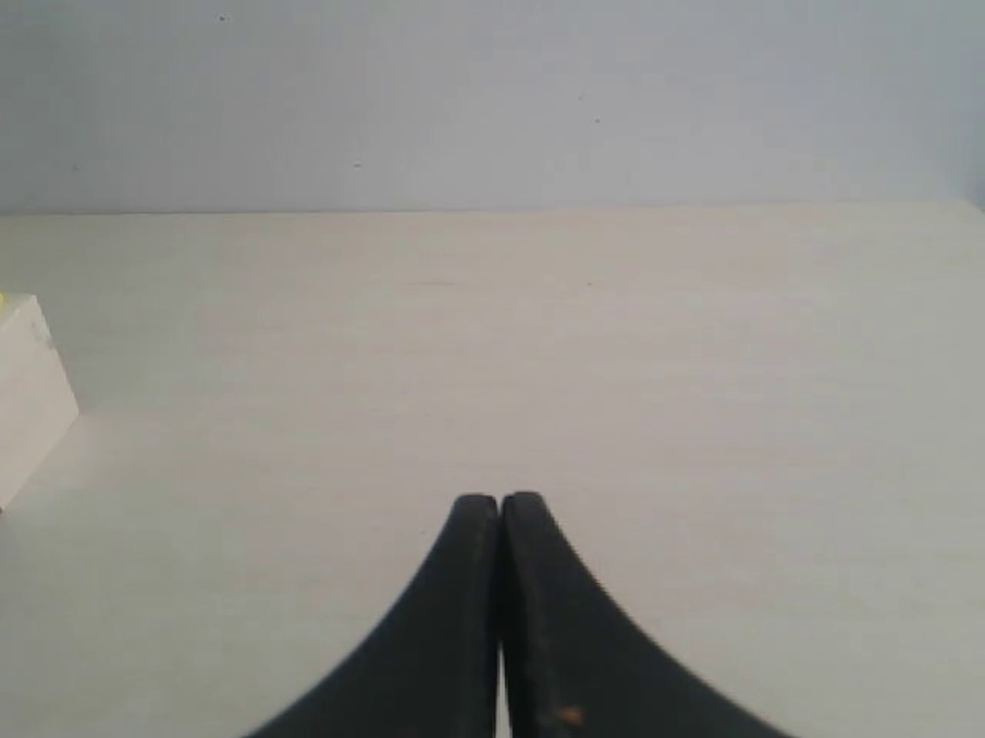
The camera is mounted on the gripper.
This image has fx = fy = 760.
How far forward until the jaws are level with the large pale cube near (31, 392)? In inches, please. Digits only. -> 10.6
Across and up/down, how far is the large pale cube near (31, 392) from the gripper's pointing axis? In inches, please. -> left by 9.4; down by 3.6
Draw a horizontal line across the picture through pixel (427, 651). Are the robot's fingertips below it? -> no
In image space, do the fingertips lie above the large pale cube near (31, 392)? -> no
